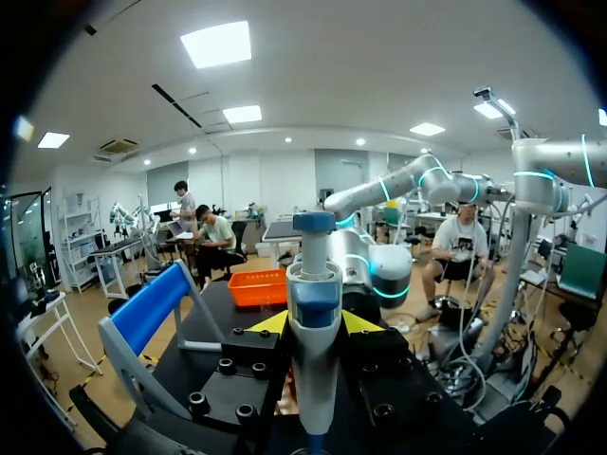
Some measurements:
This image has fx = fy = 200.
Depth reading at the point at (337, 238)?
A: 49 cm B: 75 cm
A
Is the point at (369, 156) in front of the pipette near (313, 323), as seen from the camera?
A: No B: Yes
A
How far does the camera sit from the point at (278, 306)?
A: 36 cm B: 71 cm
B
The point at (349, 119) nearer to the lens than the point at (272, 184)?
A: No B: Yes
B
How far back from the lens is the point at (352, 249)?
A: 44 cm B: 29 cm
A
